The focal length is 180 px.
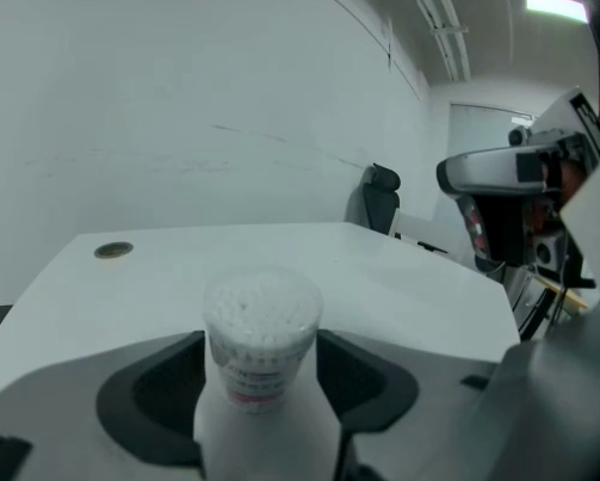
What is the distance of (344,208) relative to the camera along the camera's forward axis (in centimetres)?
118.3

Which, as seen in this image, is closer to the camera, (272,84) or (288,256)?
(288,256)

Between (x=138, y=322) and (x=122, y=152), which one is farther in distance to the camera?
(x=122, y=152)

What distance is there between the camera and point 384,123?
1.25m

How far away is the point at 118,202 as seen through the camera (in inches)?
15.37

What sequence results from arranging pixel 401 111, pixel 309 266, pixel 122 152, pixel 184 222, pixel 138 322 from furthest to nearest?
1. pixel 401 111
2. pixel 184 222
3. pixel 122 152
4. pixel 309 266
5. pixel 138 322

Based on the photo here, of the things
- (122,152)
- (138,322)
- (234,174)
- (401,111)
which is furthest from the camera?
(401,111)

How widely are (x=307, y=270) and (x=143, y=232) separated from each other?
344 mm

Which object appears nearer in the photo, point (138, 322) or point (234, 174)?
point (138, 322)

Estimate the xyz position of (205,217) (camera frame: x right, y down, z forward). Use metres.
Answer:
(-0.353, -0.088, 0.615)

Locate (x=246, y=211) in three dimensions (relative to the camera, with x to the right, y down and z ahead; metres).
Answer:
(-0.222, -0.122, 0.723)

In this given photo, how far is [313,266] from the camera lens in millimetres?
306

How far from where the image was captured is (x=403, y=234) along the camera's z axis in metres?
0.82

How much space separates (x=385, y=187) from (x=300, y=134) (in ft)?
2.69

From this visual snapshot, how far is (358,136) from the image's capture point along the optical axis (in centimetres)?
107.1

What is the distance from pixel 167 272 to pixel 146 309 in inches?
2.93

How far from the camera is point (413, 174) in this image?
193.4cm

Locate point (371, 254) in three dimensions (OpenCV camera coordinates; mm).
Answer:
(171, 33, 424)

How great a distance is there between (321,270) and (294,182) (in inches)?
25.10

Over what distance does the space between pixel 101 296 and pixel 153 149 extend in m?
0.53

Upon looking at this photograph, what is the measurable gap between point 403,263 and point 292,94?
31.60 inches

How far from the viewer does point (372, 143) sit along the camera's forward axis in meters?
1.20

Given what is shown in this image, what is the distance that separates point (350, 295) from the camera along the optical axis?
0.799 ft
